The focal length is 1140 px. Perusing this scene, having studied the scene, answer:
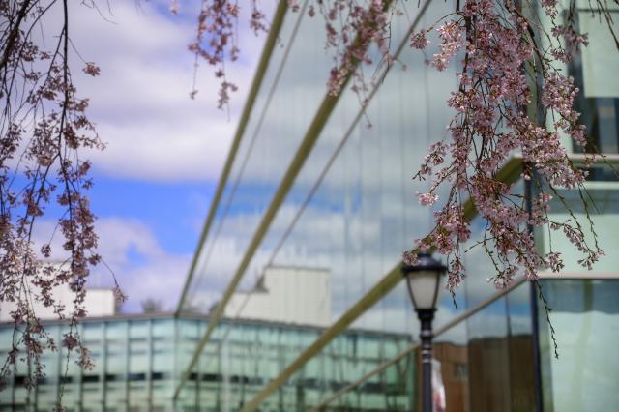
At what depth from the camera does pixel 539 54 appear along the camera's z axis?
514 centimetres

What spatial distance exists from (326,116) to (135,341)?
96.6 ft

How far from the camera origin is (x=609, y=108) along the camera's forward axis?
30.8 ft

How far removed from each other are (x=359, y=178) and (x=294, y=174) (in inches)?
221

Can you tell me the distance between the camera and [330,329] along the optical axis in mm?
18359

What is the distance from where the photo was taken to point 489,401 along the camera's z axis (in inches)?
401

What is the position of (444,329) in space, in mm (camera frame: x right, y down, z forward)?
(1409, 1288, 11930)

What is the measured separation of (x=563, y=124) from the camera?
5289 mm

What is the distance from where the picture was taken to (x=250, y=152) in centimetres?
2869

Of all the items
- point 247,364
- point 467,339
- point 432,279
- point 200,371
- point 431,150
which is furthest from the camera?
point 200,371

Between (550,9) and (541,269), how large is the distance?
3889 millimetres

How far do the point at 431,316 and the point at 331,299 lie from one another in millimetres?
8771

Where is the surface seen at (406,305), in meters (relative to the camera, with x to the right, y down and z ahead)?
(1.16, 1.18, 13.61)

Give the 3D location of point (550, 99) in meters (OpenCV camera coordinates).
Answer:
(1.09, -0.48, 5.15)

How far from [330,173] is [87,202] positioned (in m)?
11.7

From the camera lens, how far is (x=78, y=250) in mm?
6840

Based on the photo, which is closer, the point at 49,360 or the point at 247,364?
the point at 247,364

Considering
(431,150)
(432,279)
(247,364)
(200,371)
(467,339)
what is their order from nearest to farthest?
(431,150), (432,279), (467,339), (247,364), (200,371)

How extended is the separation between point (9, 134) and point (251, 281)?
21.0m

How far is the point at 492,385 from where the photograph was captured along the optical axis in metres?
10.1

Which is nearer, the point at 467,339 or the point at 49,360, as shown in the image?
the point at 467,339

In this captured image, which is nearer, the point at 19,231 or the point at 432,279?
the point at 19,231

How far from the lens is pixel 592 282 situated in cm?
904
